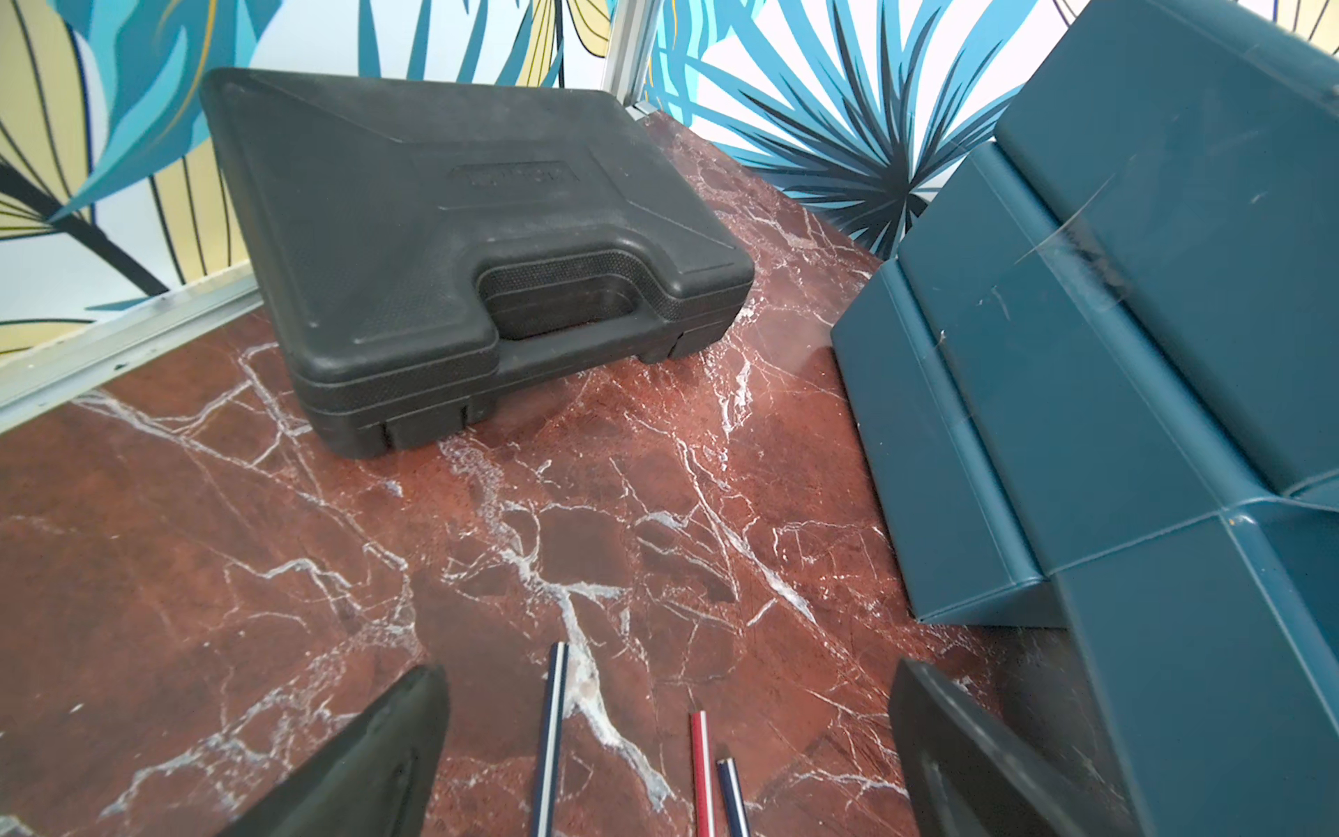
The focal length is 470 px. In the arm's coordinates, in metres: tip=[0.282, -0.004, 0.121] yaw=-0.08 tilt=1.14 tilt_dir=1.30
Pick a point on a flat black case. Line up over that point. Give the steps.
Flat black case: pixel (435, 254)
Where the gripper would land: (561, 731)
Error right in the picture ≈ -0.086 m
Error up in the picture ≈ 0.157 m
Picture right, in the arm's axes = (cos(yaw), sin(yaw)) = (cos(-0.08), sin(-0.08)) = (0.997, -0.080)
Picture up, in the arm's axes = (-sin(yaw), cos(yaw)) = (0.080, 0.997)
Move = error right * picture right + error up * picture up = -0.086 * (0.997, -0.080) + 0.157 * (0.080, 0.997) = (-0.073, 0.163) m
New position = tip + move = (0.282, -0.004) + (-0.073, 0.163) = (0.209, 0.159) m
Distance to move = sqrt((-0.073)^2 + 0.163^2) = 0.179 m
Lined up already (within 0.02 m)? 0.179 >= 0.02, so no
